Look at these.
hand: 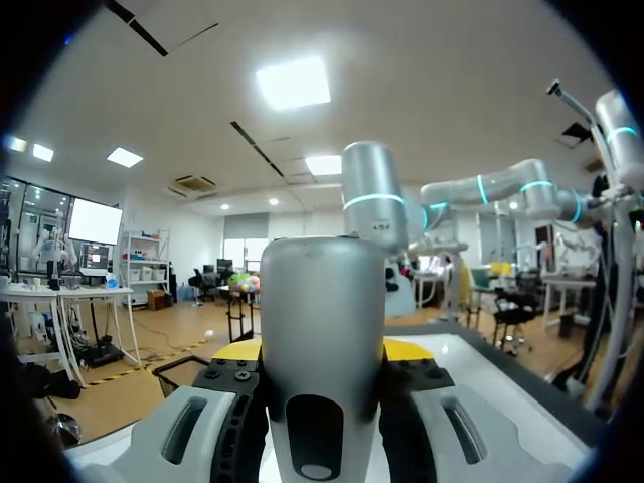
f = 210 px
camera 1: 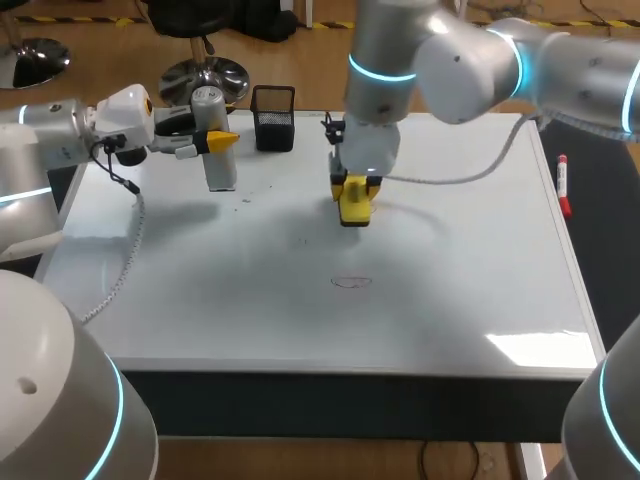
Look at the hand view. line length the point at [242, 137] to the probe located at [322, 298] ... 2.93 meters
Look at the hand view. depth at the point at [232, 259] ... 5.37 meters
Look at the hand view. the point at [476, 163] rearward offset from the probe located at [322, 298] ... 2.64 meters
